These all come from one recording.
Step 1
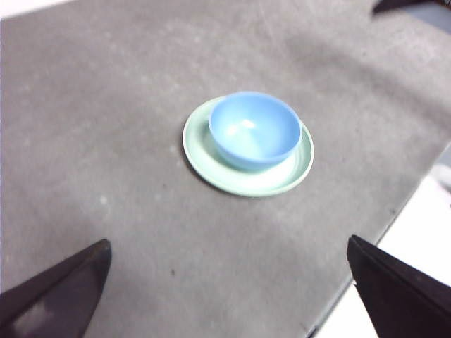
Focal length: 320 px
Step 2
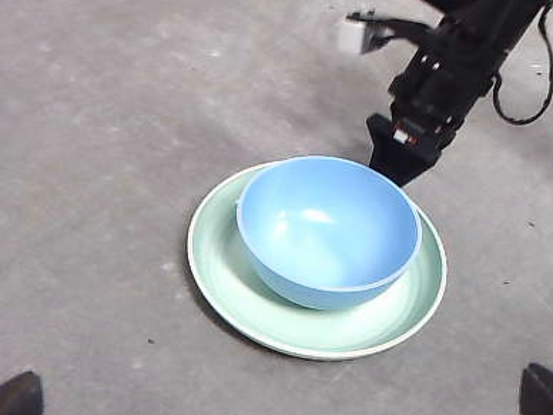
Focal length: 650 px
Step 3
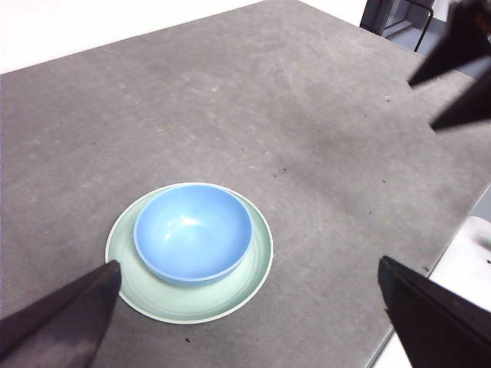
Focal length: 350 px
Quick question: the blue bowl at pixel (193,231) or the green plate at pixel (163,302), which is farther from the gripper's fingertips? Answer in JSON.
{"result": "blue bowl"}
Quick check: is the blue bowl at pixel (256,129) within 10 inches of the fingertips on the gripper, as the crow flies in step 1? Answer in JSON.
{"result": false}
